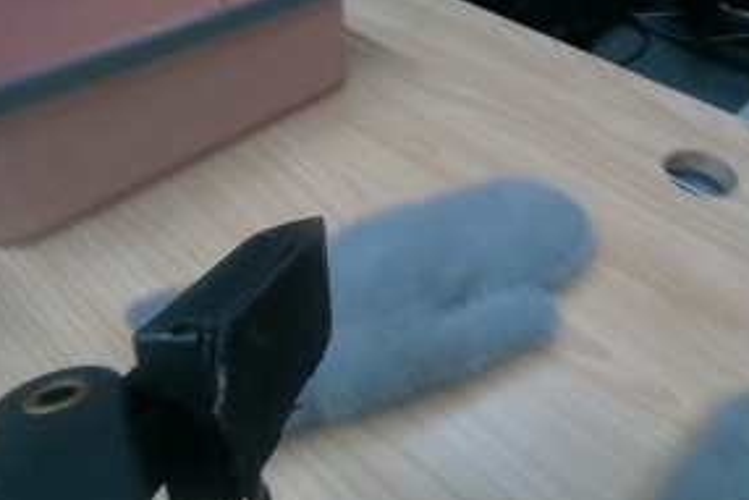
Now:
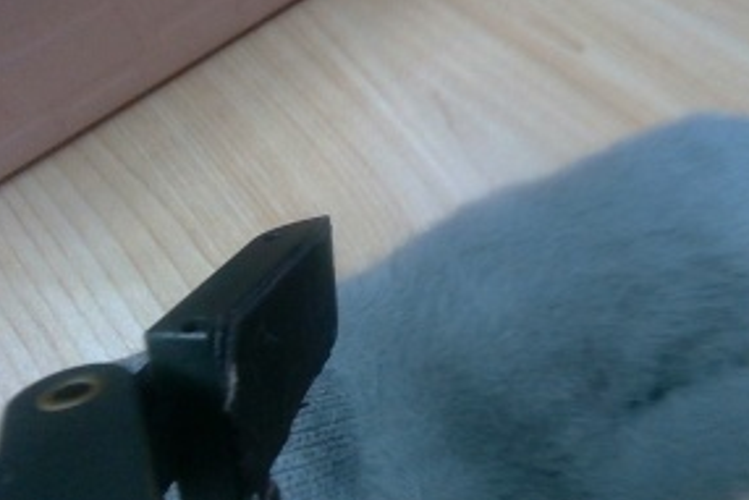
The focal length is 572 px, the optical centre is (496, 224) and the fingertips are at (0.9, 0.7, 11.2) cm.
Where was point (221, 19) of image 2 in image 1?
[211, 134]
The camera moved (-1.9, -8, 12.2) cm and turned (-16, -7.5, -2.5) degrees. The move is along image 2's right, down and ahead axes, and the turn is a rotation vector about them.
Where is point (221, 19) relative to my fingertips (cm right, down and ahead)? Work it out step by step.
Match in image 1: (211, 134)
Lens distortion: small
Corrected for the turn = (211, 134) rotated by (16, 7.5, 2.5) degrees = (287, -43)
Disparity in x = 287 - 221 = 66 px
Pixels from centre = 287 - 496 = -209 px
Depth = (focal length * move right - pixels from centre * move ahead) / disparity = (572 * (-1.9) - (-209) * 12.2) / 66 = (-1086.8 - (-2549.8)) / 66 = 1463 / 66 = 22.2 cm
Right of the camera = (x - centre x) * depth / focal length = (221 - 496) * 22.2 / 572 = -10.7 cm
Down from the camera = (y - centre y) * depth / focal length = (19 - 224) * 22.2 / 572 = -8.0 cm
Offset = (right, down, depth) - fingertips = (-10.7, -8.0, 22.2) - (0.9, 0.7, 11.2) = (-11.6, -8.7, 11.0) cm
If I closed now, would that point be between the fingertips? no
